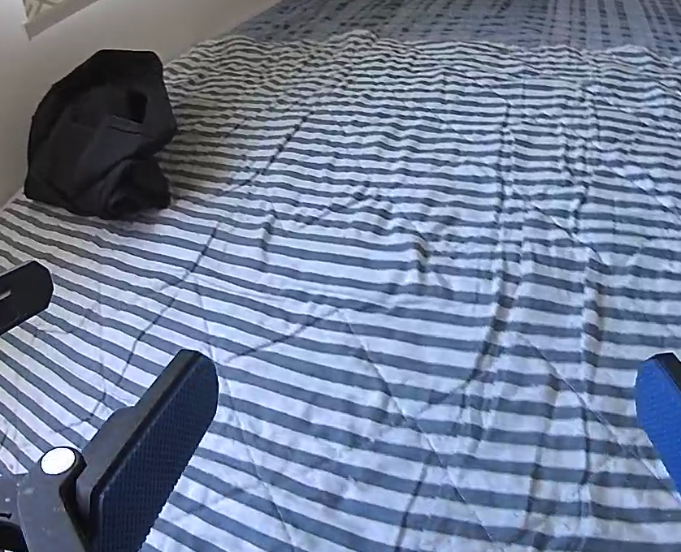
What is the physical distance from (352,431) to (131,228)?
0.344 meters

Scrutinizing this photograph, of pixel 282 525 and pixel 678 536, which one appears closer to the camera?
pixel 678 536

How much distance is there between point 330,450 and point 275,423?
0.044 m

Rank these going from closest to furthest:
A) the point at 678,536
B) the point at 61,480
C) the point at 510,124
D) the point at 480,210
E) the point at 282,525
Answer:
the point at 61,480 < the point at 678,536 < the point at 282,525 < the point at 480,210 < the point at 510,124

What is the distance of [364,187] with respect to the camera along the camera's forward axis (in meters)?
0.484

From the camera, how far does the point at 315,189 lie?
0.498 m

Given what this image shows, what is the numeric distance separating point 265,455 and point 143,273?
0.774 ft

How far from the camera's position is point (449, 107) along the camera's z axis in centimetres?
56.2

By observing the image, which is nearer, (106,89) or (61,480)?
(61,480)

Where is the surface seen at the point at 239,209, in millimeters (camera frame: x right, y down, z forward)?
(-102, -64, 500)

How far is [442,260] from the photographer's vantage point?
392 millimetres

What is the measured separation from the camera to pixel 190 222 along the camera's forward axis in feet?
1.626

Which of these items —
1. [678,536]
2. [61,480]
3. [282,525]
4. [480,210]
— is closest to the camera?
[61,480]

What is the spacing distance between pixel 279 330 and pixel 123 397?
0.138 m

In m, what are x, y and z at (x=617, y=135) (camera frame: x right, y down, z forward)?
(0.288, -0.144, 0.460)

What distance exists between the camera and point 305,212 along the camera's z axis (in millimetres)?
475

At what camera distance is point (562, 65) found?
0.597 meters

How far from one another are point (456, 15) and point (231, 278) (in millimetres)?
691

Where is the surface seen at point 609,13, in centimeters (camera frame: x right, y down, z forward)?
(48.9, -48.5, 75.1)

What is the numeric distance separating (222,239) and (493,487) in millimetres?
324

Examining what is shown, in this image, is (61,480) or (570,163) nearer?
(61,480)

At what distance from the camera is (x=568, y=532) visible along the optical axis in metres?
0.231

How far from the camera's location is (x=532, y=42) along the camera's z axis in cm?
67.7
